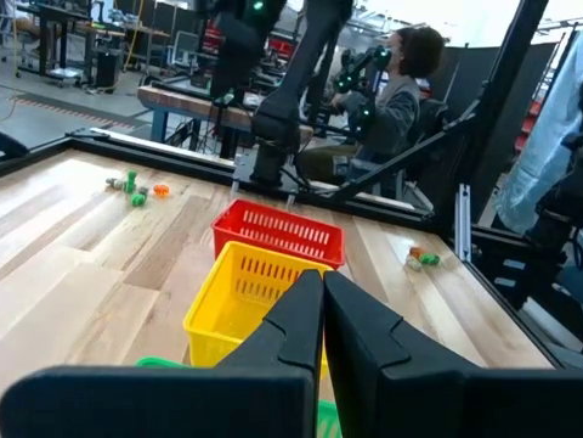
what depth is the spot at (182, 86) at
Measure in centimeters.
198.2cm
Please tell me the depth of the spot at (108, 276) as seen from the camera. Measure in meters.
0.401m
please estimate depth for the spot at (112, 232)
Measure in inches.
19.1in
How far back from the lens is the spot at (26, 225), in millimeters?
448mm
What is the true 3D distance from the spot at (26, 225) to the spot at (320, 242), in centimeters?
35.5cm
